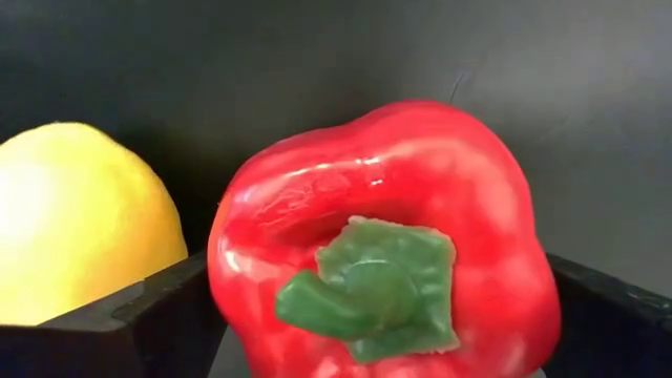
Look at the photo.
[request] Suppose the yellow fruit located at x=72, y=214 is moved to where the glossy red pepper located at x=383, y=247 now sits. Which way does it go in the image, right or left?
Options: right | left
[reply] right
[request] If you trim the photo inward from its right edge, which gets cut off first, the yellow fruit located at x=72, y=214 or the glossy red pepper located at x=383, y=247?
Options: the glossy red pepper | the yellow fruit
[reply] the glossy red pepper
